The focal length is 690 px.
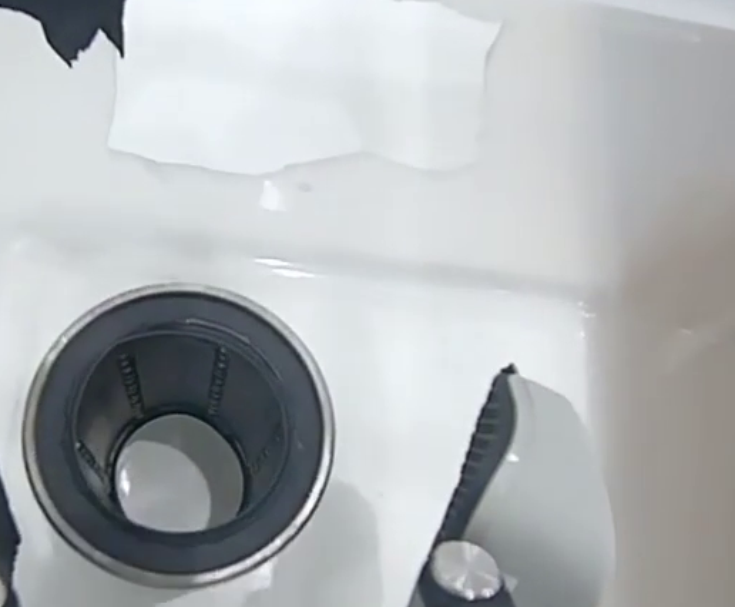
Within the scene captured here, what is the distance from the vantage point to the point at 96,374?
0.362 ft

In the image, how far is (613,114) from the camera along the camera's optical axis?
5.95 inches

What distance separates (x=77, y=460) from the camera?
0.10m

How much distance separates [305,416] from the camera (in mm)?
113

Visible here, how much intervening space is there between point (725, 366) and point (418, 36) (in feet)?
0.34

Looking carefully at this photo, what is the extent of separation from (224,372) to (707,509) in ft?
0.38

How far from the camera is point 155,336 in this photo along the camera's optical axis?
11.6 centimetres

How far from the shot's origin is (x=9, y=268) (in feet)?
0.59

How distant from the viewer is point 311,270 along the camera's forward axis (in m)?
0.20

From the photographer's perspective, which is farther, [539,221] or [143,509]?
[539,221]

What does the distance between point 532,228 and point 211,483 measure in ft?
0.35

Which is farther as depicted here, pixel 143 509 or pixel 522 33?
pixel 143 509

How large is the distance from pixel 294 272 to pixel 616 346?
0.10 meters

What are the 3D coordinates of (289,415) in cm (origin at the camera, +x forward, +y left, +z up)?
(11.2, 1.3, -1.9)

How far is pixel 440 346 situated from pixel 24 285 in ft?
0.39

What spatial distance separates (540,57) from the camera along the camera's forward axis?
0.451ft

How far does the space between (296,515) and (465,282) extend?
11.8 centimetres

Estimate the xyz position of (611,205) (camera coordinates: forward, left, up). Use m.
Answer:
(0.180, -0.058, 0.023)

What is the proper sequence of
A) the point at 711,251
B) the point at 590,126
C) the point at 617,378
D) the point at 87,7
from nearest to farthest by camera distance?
1. the point at 87,7
2. the point at 590,126
3. the point at 711,251
4. the point at 617,378

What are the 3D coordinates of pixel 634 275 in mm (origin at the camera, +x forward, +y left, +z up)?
(202, -72, 7)

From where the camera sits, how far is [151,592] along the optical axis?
0.515 feet

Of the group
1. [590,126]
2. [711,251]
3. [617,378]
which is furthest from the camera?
[617,378]

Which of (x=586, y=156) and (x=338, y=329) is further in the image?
(x=338, y=329)
